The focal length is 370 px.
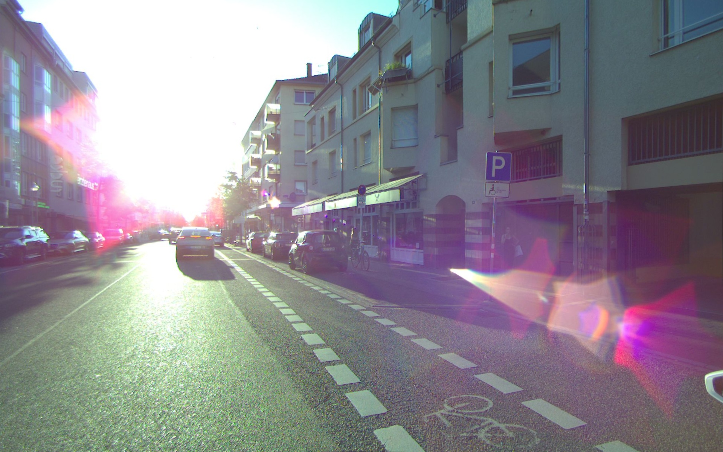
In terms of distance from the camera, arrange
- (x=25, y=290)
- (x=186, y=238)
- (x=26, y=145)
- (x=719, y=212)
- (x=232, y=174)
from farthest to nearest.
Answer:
(x=232, y=174), (x=26, y=145), (x=186, y=238), (x=719, y=212), (x=25, y=290)

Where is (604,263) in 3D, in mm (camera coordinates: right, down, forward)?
(5407, 752, 8356)

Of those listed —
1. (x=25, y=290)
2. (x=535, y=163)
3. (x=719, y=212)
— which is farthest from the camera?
(x=535, y=163)

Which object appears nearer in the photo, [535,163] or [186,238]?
[535,163]

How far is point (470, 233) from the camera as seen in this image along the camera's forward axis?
1240cm

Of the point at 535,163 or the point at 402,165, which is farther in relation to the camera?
the point at 402,165

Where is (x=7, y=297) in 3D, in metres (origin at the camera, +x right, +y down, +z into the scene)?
(-7.77, 1.42, 8.08)

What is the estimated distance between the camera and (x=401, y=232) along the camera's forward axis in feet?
66.4

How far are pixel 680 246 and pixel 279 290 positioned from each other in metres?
11.3

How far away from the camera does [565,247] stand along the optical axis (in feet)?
35.5

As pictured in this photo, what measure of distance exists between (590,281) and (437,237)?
6237 millimetres

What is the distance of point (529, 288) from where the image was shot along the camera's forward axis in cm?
916

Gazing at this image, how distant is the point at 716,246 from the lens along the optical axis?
10363mm

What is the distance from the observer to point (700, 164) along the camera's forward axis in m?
6.91

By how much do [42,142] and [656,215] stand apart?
41.9m

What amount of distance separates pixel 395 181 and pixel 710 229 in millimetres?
9745

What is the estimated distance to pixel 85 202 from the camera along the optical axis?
144 feet

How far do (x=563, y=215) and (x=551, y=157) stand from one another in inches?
67.5

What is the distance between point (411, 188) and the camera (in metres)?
15.6

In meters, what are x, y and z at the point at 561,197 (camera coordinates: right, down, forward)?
(5.76, -0.87, 10.85)

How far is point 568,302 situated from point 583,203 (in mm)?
2431

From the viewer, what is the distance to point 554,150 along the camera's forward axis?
11.0 m

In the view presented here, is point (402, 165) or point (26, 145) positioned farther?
point (26, 145)
